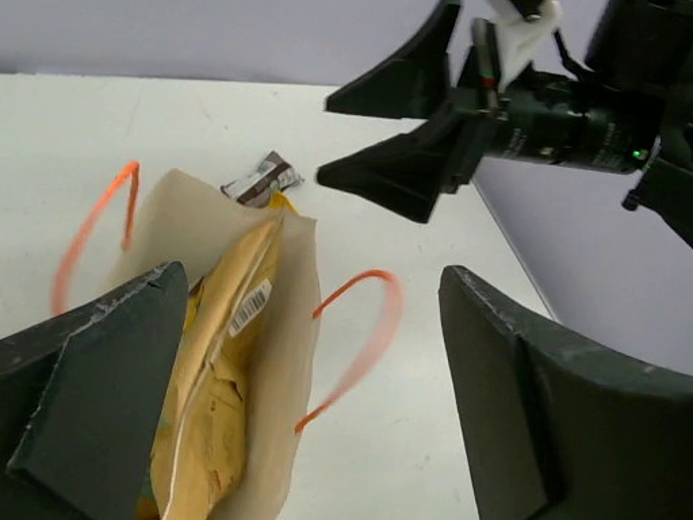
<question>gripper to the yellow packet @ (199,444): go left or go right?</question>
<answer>left</answer>
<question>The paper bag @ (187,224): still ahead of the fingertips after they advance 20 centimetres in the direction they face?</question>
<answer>No.</answer>
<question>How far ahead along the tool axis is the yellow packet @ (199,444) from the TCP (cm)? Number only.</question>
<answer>0.8</answer>
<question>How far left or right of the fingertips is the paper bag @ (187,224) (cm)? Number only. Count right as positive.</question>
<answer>-10.0</answer>
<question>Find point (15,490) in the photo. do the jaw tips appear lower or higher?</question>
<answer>Higher.</answer>
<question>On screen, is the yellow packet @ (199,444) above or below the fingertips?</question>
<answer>Below.</answer>
